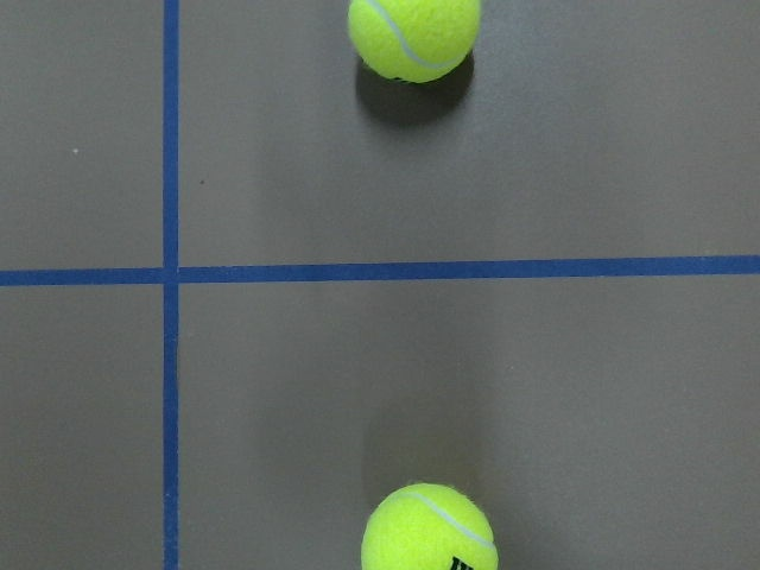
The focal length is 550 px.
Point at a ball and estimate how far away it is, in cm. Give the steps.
Location: (410, 40)
Edge pixels: (352, 41), (474, 41)
Apparent size = 474 - 352 = 122 px
Actual size: about 6.3 cm
Depth = focal length * actual size / apparent size = 550 * 6.3 / 122 = 28.4 cm
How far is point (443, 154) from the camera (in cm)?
31.9
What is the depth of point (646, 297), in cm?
30.4
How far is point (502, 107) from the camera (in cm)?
31.5
